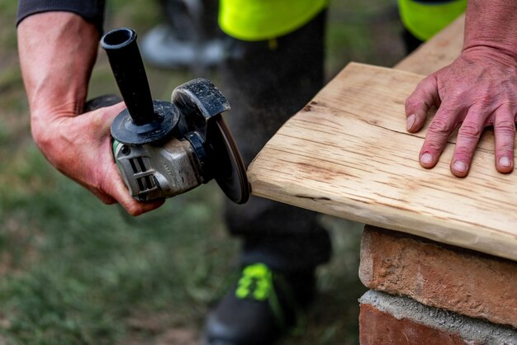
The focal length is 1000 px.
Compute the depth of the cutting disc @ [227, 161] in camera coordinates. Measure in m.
1.27 m
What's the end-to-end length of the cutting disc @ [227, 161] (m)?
0.12 m
